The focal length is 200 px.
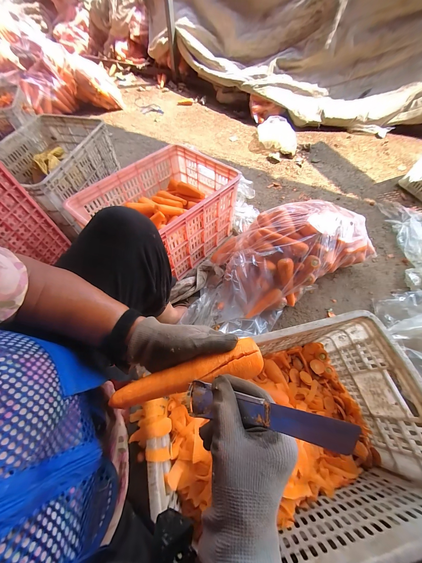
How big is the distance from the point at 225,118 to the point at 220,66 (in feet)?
1.182

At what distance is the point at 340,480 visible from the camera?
1.464ft

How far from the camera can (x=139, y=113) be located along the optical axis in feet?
4.941

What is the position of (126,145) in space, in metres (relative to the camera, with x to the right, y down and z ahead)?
(-0.559, -0.900, 1.327)

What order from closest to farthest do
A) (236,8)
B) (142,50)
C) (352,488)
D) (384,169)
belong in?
(352,488) → (384,169) → (236,8) → (142,50)

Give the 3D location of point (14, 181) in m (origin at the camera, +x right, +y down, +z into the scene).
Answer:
(-0.589, -0.301, 0.600)

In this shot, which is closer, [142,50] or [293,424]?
[293,424]

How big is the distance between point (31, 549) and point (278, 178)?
1.358m

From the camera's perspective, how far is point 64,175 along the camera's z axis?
2.481ft

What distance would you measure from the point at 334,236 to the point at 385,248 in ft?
1.366

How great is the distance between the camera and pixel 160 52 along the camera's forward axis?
1.712 meters

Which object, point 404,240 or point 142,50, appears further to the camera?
point 142,50

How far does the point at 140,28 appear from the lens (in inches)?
66.25

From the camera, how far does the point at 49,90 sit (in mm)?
1318

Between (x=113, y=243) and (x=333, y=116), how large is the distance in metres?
1.665

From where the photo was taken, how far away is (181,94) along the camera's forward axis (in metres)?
1.727

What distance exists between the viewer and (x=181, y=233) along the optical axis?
2.179ft

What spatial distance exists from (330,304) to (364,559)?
0.605 meters

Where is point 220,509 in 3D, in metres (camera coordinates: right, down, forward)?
(0.008, 0.180, 0.158)

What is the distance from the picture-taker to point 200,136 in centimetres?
137.0

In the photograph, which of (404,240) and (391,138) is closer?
(404,240)

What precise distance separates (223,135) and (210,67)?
64.3 cm

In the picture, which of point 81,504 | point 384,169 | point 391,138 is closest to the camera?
point 81,504
